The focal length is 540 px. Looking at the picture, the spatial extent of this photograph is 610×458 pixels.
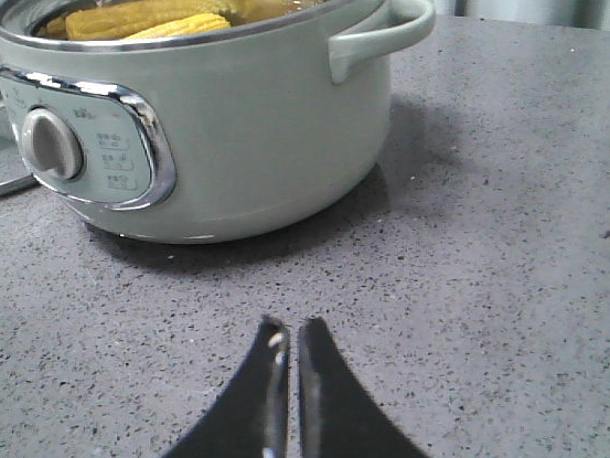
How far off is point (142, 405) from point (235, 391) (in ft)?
0.60

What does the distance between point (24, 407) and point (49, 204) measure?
177mm

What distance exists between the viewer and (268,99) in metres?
0.27

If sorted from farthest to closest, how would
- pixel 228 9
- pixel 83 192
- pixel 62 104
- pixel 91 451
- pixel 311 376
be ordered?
pixel 228 9 → pixel 83 192 → pixel 62 104 → pixel 91 451 → pixel 311 376

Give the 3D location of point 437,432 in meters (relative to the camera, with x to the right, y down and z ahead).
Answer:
(0.054, 0.083, 0.228)

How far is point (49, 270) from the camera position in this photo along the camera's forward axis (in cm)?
32.8

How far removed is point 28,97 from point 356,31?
0.567ft

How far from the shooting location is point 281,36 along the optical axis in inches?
9.90

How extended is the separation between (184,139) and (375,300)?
129 mm

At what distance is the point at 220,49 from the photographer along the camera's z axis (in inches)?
9.63

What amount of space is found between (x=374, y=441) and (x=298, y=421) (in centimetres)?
2.6

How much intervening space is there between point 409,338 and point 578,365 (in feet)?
0.24

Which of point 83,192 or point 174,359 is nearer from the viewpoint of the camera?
point 174,359

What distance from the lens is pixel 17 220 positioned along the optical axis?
0.38 m

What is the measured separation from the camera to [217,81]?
252 millimetres

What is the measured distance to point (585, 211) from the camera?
0.34 metres

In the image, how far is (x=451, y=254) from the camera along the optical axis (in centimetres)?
31.3

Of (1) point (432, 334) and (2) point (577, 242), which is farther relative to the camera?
(2) point (577, 242)

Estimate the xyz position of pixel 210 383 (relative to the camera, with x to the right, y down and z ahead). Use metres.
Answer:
(-0.045, 0.072, 0.256)

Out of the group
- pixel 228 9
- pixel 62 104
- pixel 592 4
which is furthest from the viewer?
pixel 592 4

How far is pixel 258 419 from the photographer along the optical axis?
7.7cm

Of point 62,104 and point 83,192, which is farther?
point 83,192

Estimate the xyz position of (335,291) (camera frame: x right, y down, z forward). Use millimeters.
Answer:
(17, 34, 296)
